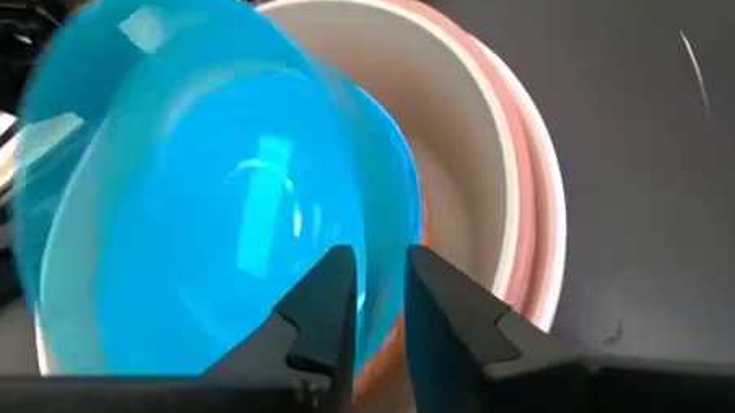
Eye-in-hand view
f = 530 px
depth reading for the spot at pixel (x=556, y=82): 0.249 meters
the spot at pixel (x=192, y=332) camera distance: 0.150 meters
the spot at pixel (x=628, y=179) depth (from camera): 0.222 meters
